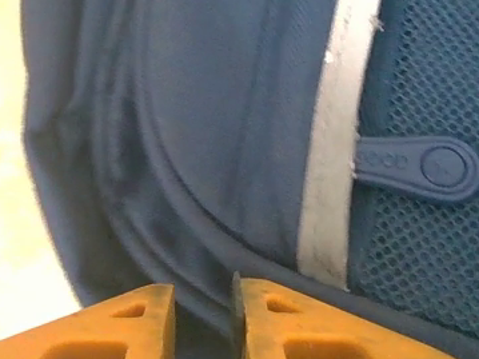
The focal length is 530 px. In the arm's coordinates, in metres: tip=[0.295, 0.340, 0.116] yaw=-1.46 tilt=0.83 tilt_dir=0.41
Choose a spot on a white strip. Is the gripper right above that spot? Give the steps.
White strip: pixel (323, 226)
Going straight down, the gripper lands at: (295, 296)
Gap right in the image ~ 0.020 m
Gap up in the image ~ 0.015 m
Image right, in the arm's axes = (cos(yaw), sin(yaw)) = (cos(-1.46), sin(-1.46)) = (0.111, -0.994)
Image up, in the arm's axes = (-sin(yaw), cos(yaw)) = (0.994, 0.111)
Move = gap right * image right + gap up * image up = 0.020 * (0.111, -0.994) + 0.015 * (0.994, 0.111) = (0.017, -0.018) m
Target = tip + move = (0.295, 0.340) + (0.017, -0.018) = (0.312, 0.322) m
Length of the move = sqrt(0.017**2 + (-0.018)**2) = 0.025 m
Lined up (within 0.02 m)? 0.025 >= 0.02, so no
